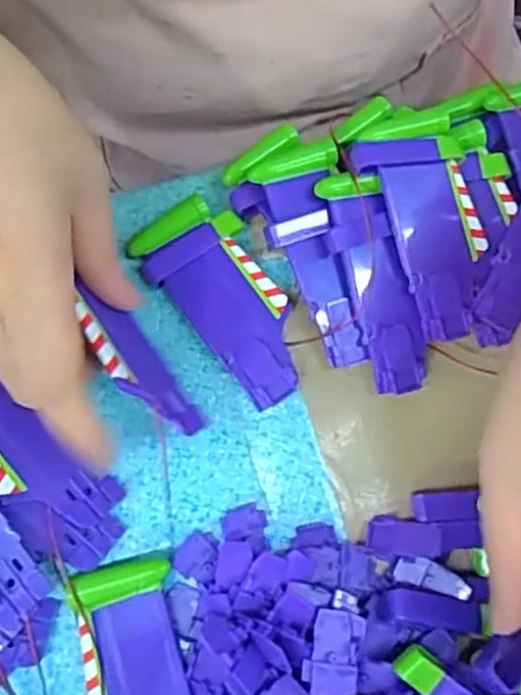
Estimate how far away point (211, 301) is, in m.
0.28
